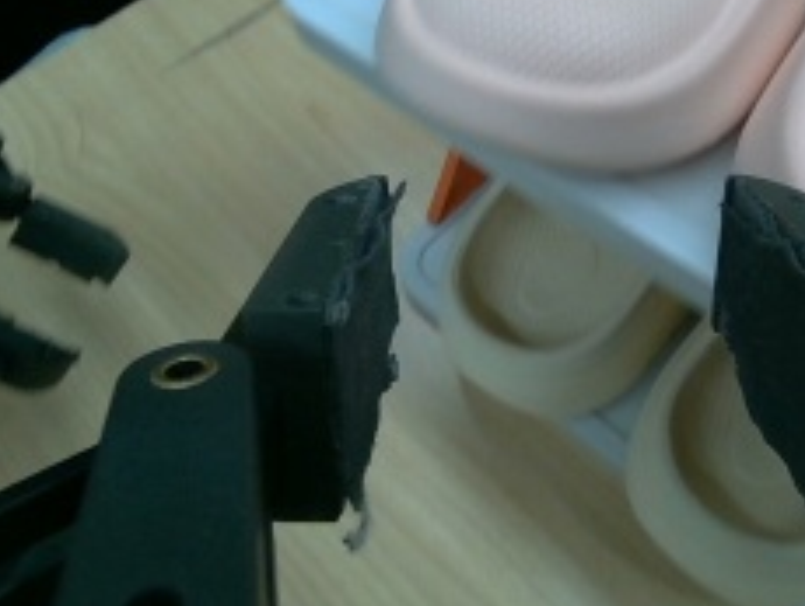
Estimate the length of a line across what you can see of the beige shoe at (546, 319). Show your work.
Actual size ~ 7.9 cm
Edges: (452, 259), (635, 376)
Size in pixels = sqrt((635 - 452)**2 + (376 - 259)**2) = 217 px
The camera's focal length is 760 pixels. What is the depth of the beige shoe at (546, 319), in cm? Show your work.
Distance = focal length * actual size / size in pixels = 760 * 7.9 / 217 = 27.7 cm
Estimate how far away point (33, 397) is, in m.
0.334
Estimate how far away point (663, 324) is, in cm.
27.6
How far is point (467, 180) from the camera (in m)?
0.349
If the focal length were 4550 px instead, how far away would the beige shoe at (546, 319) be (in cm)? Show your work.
Distance = focal length * actual size / size in pixels = 4550 * 7.9 / 217 = 165.6 cm
